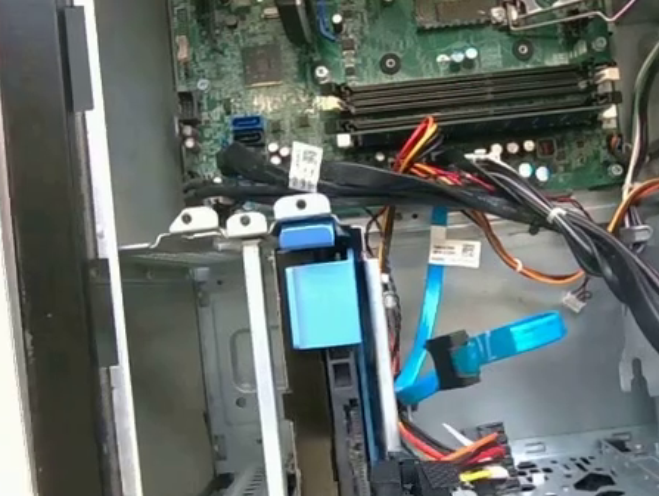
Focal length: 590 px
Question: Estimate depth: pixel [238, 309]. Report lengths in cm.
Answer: I'd estimate 34.0 centimetres.

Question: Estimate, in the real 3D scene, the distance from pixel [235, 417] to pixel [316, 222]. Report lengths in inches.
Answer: Around 7.5 inches.

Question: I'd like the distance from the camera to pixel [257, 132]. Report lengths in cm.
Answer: Maybe 32.3 centimetres.

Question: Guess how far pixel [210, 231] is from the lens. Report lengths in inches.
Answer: Roughly 7.6 inches from the viewpoint.

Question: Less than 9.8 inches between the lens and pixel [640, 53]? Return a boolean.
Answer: False

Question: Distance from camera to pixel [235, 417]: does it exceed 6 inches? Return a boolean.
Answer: True

